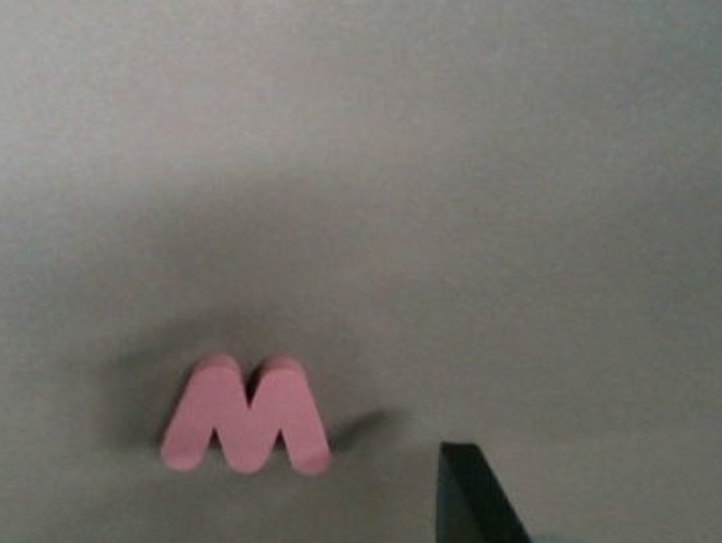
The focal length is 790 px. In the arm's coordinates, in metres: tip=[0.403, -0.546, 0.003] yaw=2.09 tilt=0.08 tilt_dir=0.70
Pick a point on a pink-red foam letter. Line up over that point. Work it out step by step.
Pink-red foam letter: at (211, 405)
Going straight down, the gripper lands at: (217, 455)
Gap right in the picture ~ 0.000 m
Gap up in the picture ~ 0.015 m
Picture right, in the arm's axes = (cos(yaw), sin(yaw)) = (cos(2.09), sin(2.09)) = (-0.496, 0.868)
Picture up, in the arm's axes = (-sin(yaw), cos(yaw)) = (-0.868, -0.496)
Move = gap right * picture right + gap up * picture up = 0.000 * (-0.496, 0.868) + 0.015 * (-0.868, -0.496) = (-0.013, -0.007) m
New position = tip + move = (0.403, -0.546) + (-0.013, -0.007) = (0.390, -0.553) m
Distance to move = sqrt((-0.013)**2 + (-0.007)**2) = 0.015 m
Lined up before moving (within 0.02 m)? 0.015 < 0.02, so yes
